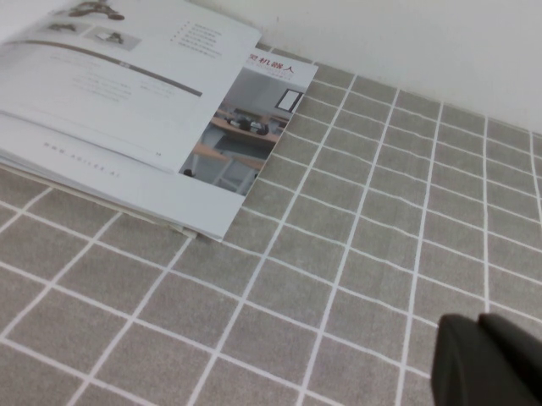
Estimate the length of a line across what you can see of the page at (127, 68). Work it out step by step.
Real size: about 18.1 cm
Opposite edges: (24, 32), (219, 101)
Size in the image = sqrt((219 - 24)^2 + (101 - 32)^2) = 207 px
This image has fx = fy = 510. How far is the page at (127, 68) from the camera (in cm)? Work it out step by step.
Distance from the camera = focal length * real size / size in the image = 510 * 18.1 / 207 = 44.6 cm
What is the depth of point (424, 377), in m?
0.289
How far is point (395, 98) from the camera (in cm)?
54.0
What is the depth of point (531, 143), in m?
0.531
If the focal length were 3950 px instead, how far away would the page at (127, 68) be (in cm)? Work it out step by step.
Distance from the camera = focal length * real size / size in the image = 3950 * 18.1 / 207 = 345.4 cm
